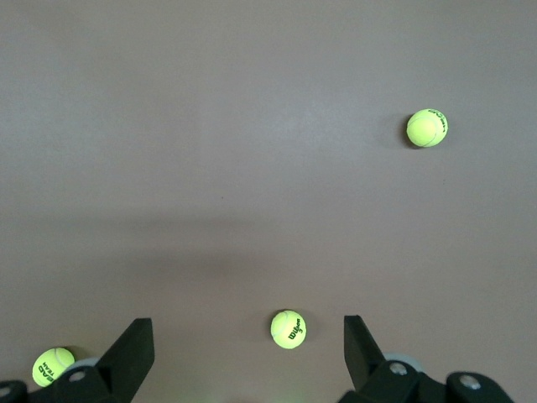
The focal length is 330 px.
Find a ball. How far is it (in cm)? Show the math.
Location: (428, 123)
Endpoints: (427, 109), (427, 146)
Size in pixels = 146 - 109 = 37 px
True size ≈ 6.4 cm
Depth = focal length × true size / size in pixels = 330 × 6.4 / 37 = 57.1 cm
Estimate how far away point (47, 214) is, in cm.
62.1
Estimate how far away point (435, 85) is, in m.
0.607
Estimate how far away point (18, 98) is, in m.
0.591
